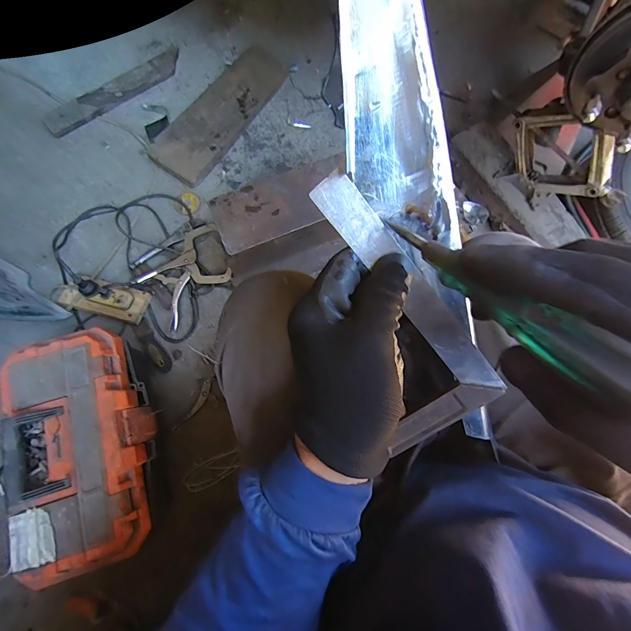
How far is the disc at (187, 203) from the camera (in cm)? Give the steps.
Opposite edges: (175, 203), (201, 203)
True size: about 7.0 cm
Size in the image = 201 - 175 = 26 px
Focal length: about 330 px
Distance = focal length * true size / size in the image = 330 * 7.0 / 26 = 88.8 cm
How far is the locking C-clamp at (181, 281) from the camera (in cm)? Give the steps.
Opposite edges: (137, 285), (213, 224)
True size: about 24.3 cm
Size in the image = sqrt((213 - 137)^2 + (285 - 224)^2) = 97 px
Distance = focal length * true size / size in the image = 330 * 24.3 / 97 = 82.7 cm
